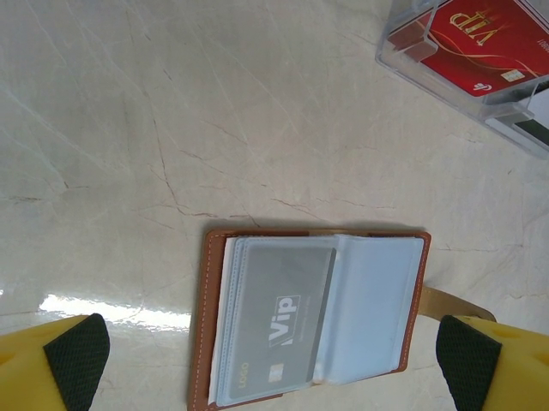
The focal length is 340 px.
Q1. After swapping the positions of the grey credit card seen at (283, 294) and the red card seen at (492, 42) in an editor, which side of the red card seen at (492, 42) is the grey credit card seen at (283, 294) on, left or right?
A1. right

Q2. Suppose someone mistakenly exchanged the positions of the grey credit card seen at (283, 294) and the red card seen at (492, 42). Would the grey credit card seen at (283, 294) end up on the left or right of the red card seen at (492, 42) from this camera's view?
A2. right

